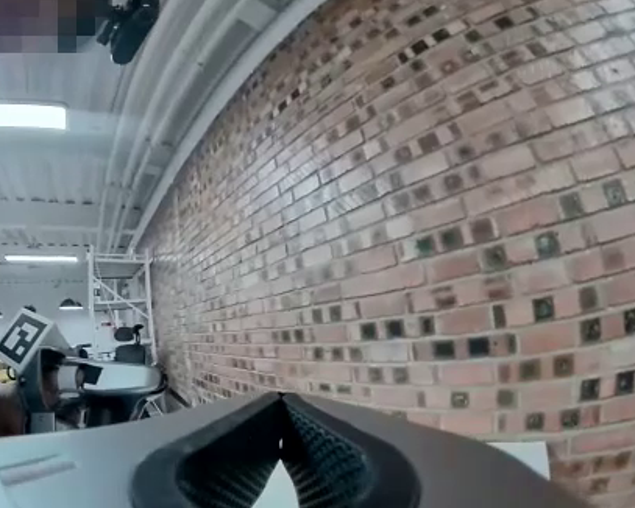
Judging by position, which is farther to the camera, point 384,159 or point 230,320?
point 230,320

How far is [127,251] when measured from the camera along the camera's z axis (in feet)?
10.80

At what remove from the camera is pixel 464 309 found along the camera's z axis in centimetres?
47.4

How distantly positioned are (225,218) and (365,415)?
1.17 meters

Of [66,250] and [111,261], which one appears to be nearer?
[111,261]

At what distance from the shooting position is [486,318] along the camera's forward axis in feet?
1.45

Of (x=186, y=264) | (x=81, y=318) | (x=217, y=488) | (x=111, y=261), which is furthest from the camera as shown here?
(x=81, y=318)

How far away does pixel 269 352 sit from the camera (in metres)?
0.85

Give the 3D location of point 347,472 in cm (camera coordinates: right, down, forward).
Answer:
(1.2, 7.0, 5.8)

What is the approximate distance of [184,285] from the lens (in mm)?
1426

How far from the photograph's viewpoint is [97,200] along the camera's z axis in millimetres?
2395

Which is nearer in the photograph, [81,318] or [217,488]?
[217,488]

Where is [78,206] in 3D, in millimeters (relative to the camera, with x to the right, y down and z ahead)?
(-3269, -780, 2312)

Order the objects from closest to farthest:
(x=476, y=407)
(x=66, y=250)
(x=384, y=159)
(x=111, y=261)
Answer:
1. (x=476, y=407)
2. (x=384, y=159)
3. (x=111, y=261)
4. (x=66, y=250)

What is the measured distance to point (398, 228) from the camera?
23.08 inches

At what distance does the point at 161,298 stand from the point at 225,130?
153.4cm

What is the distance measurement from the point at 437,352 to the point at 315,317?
36.8 centimetres

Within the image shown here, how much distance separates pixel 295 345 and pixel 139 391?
0.65 m

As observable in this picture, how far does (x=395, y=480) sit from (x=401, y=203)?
0.60 m

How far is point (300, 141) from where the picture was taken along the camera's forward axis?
825 mm

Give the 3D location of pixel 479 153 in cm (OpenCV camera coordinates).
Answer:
(36.5, -22.9, 47.3)

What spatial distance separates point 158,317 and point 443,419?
230.1 cm

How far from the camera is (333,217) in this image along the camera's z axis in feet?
2.34
